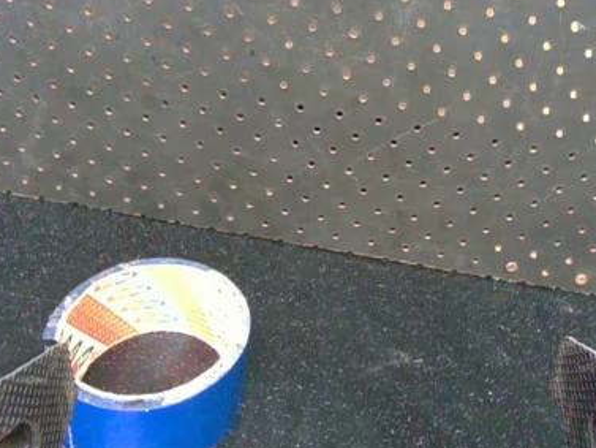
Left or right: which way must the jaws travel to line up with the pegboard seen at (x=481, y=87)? From what I can see, right.
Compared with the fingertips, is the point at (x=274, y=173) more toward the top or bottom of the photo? The point at (x=274, y=173) is closer to the top edge than the fingertips.
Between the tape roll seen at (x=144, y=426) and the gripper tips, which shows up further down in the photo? In the photo, the tape roll seen at (x=144, y=426) appears further down.
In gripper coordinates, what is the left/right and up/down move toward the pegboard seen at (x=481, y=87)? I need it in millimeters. Move 97 millimeters right and 22 millimeters down.
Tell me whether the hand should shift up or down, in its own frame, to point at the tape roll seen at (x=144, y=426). It's down.
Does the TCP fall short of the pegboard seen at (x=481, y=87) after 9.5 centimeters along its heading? Yep.
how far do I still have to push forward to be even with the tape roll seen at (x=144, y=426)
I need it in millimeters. The tape roll seen at (x=144, y=426): 58 millimeters.
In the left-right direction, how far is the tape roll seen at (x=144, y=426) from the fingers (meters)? Maybe 0.067 meters left.
